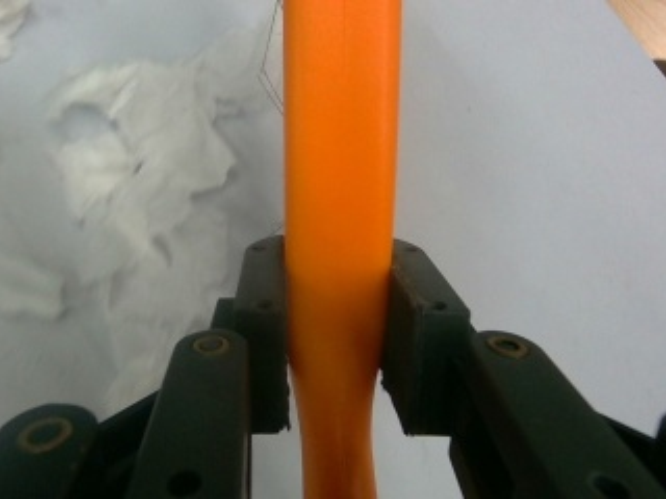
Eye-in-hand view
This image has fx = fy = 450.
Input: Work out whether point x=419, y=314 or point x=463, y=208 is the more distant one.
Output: Point x=463, y=208.
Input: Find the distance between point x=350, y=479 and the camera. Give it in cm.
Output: 9.9 cm.
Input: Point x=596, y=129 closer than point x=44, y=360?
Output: No.
